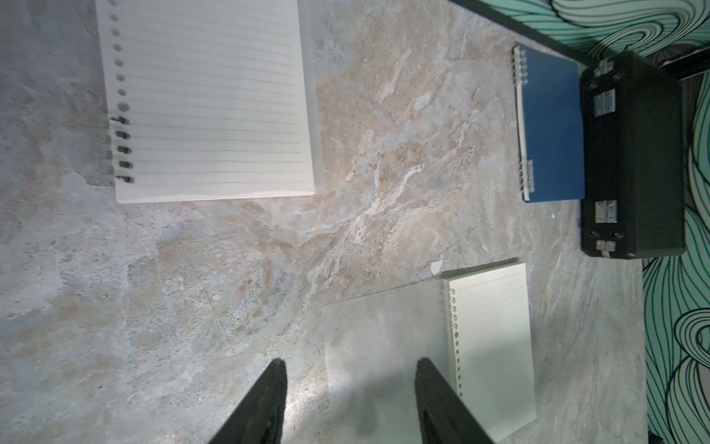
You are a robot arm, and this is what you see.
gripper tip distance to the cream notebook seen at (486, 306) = 12 inches
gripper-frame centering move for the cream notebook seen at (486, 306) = right by 7 inches / down by 6 inches
